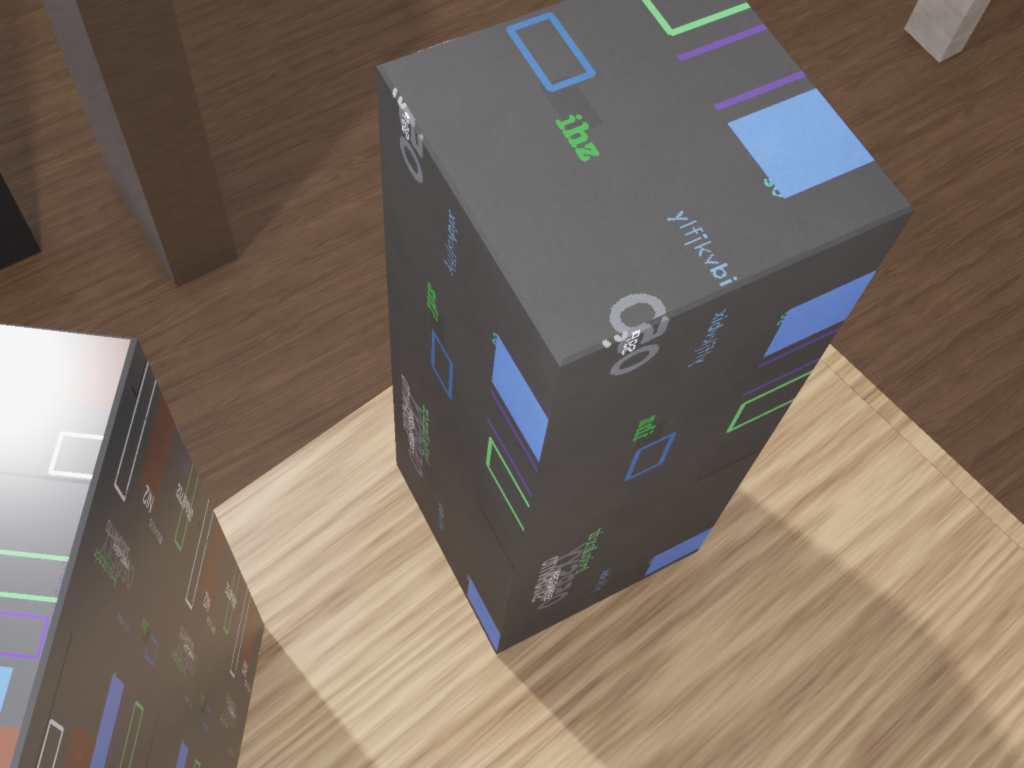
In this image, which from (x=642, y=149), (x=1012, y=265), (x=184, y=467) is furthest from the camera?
(x=1012, y=265)

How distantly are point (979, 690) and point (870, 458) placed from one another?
3.20 inches

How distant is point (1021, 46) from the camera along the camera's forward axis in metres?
2.262

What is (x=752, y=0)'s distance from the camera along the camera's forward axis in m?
2.269

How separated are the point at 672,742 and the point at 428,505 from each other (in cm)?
10.2

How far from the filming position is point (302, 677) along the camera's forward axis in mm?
345

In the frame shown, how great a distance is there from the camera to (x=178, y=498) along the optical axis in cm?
23.3

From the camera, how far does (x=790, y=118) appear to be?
0.214 metres

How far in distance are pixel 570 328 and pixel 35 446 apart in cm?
8.8

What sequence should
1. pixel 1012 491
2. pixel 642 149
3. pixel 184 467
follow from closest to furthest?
pixel 642 149 < pixel 184 467 < pixel 1012 491

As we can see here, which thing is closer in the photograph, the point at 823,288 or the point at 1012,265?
the point at 823,288

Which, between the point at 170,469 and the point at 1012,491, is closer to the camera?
the point at 170,469

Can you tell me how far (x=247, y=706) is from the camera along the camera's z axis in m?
0.337

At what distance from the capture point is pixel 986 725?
35.3cm

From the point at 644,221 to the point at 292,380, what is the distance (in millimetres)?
1658

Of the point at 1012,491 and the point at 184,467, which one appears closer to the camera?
the point at 184,467

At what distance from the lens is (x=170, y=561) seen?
0.232m

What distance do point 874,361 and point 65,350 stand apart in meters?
1.843

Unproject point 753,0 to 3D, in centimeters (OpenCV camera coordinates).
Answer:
(47.5, -75.5, 226.9)

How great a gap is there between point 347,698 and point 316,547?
0.160 ft

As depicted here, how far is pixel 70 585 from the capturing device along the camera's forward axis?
0.175m

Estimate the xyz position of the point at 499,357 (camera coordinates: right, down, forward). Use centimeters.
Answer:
(-0.2, -0.5, 21.7)

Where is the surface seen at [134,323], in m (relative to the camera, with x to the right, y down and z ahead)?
(-0.604, -0.097, 1.845)
